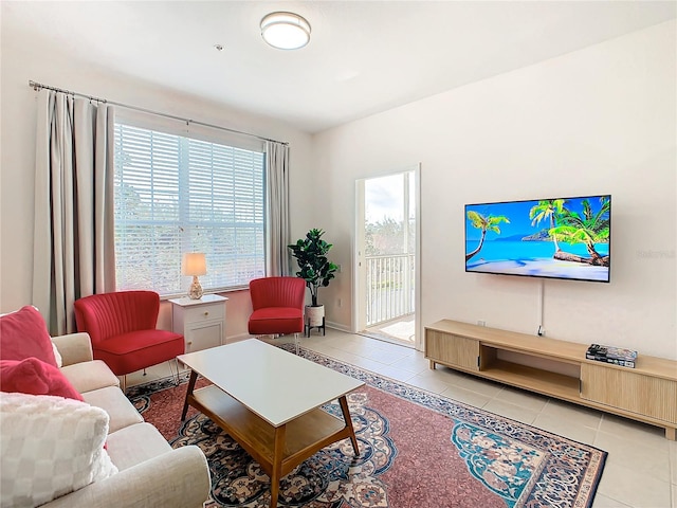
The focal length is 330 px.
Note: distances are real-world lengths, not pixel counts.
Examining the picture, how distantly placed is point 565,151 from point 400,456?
2648 mm

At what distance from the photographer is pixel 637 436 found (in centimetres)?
211

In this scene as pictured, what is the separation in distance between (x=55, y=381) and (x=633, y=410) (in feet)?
10.1

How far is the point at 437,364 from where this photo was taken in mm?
3275

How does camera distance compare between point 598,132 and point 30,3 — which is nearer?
point 30,3

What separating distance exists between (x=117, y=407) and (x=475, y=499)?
184cm

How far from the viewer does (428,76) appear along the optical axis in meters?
3.08

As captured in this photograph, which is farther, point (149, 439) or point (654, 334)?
point (654, 334)

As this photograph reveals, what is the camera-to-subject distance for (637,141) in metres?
2.45

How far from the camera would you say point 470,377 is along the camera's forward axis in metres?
3.03

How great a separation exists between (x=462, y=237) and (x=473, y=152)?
0.83 metres

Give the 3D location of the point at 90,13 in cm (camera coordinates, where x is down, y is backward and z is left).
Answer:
(-159, -221, 164)

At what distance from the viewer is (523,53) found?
106 inches

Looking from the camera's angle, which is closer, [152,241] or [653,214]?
[653,214]

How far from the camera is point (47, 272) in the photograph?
107 inches

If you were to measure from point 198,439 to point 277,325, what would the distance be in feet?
4.91

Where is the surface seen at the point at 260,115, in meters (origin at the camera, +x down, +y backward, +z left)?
(-1.71, -4.15, 0.97)

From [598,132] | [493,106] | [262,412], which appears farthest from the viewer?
[493,106]

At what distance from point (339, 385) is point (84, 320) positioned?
7.08 ft

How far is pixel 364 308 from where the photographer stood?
456cm

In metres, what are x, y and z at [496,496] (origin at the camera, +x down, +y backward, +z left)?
(1.19, -1.64, -0.78)

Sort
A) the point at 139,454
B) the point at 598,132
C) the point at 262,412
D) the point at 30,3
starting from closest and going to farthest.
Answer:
the point at 139,454, the point at 262,412, the point at 30,3, the point at 598,132

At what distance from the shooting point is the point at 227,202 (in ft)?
13.1
